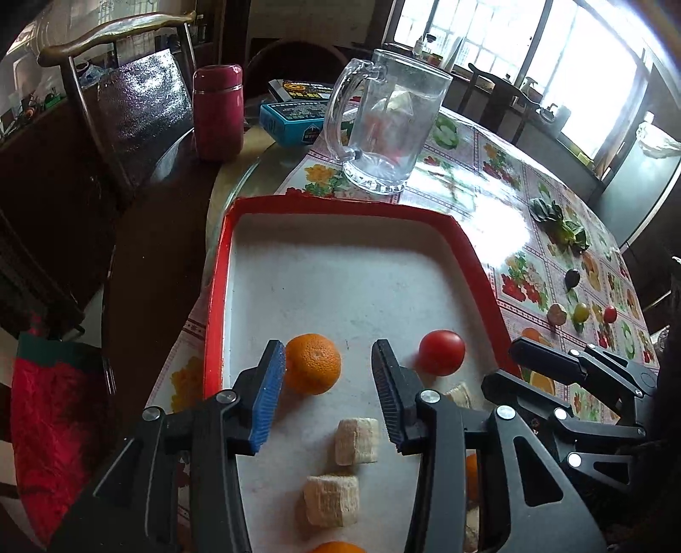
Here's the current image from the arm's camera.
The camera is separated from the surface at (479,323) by 0.192 m.
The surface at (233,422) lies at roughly 0.069 m from the camera.
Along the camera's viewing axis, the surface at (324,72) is 1.206 m out.
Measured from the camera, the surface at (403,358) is 0.172 m away.
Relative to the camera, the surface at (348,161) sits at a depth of 0.267 m.
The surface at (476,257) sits 0.204 m from the camera.
